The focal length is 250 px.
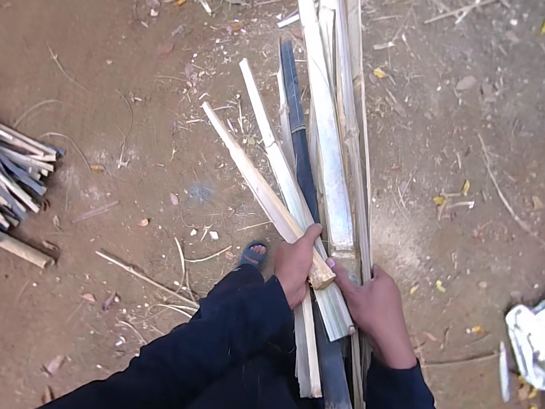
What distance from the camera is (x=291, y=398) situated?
31.9 centimetres

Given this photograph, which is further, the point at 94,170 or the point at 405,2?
the point at 405,2

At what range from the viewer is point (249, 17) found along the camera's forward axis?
5.002ft

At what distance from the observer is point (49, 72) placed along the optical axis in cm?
138.4

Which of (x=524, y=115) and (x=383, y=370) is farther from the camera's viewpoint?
(x=524, y=115)

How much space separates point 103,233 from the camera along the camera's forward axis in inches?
52.15

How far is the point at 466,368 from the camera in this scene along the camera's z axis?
1.409 m

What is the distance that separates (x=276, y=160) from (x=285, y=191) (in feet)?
0.278

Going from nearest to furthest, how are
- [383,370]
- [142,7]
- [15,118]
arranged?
1. [383,370]
2. [15,118]
3. [142,7]

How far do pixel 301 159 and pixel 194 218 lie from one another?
3.213 ft

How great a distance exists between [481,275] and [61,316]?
230.9 centimetres

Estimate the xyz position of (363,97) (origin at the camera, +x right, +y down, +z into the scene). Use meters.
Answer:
(0.169, -0.199, 0.468)

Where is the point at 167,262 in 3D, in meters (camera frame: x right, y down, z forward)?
(-0.545, 0.301, 1.306)

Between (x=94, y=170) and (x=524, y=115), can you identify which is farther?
(x=524, y=115)

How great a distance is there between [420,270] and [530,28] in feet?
6.033

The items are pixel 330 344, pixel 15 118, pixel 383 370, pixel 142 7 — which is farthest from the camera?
pixel 142 7

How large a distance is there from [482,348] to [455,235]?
25.59 inches

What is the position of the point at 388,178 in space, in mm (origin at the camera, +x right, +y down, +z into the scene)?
(670, -148, 1451)

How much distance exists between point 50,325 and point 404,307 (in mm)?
1878

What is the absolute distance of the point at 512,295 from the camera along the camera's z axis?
1.486m

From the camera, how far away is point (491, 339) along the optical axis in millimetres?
1438

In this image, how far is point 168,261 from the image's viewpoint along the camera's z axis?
1307mm

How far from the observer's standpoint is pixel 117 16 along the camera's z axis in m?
1.447
